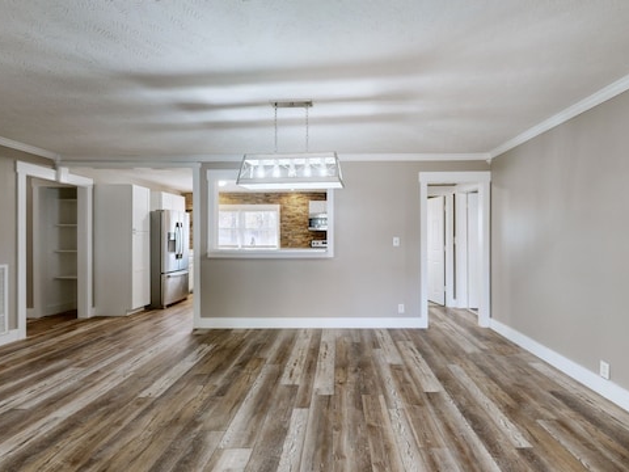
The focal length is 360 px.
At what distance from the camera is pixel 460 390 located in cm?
295

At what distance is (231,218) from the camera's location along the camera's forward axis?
9.45m

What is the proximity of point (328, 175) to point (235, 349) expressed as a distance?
2.34 meters

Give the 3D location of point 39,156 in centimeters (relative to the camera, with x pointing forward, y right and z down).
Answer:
(513, -370, -108)

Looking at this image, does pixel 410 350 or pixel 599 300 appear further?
pixel 410 350

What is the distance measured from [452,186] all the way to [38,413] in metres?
6.27

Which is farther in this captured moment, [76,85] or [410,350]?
[410,350]

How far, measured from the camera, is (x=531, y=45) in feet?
6.86

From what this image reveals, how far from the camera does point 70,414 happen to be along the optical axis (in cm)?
275

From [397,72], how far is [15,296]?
5244 millimetres

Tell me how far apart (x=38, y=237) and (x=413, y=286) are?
6167 millimetres

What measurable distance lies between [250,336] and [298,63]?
3476mm

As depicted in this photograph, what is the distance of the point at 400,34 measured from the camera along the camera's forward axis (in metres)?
2.03

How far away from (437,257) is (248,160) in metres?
4.71

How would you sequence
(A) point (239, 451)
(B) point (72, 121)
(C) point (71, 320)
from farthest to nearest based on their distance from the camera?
(C) point (71, 320), (B) point (72, 121), (A) point (239, 451)

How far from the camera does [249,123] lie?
3694mm

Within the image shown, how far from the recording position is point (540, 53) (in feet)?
7.15

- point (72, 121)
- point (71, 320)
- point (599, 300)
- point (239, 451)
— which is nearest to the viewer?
point (239, 451)

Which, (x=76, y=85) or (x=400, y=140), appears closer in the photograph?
(x=76, y=85)

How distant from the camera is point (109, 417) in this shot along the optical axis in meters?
2.69

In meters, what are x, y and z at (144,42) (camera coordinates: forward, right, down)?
(2.21, -1.00, -1.15)

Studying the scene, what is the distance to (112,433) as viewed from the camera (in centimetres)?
248

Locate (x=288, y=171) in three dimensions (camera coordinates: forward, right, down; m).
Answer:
(3.32, -0.22, -0.60)
